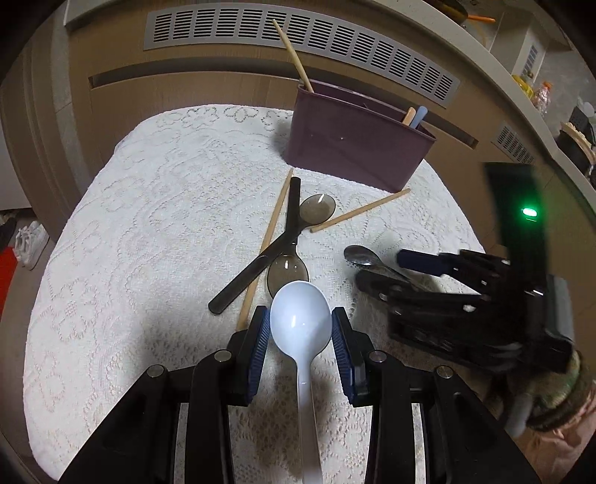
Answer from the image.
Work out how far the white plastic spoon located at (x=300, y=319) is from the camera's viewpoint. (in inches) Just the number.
5.0

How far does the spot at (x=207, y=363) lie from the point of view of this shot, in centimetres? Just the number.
6.8

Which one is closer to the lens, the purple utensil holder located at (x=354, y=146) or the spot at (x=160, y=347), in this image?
spot at (x=160, y=347)

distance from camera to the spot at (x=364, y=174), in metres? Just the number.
0.289

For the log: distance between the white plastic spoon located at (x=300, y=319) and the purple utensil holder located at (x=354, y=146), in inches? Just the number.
8.8

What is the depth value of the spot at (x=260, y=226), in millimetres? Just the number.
214

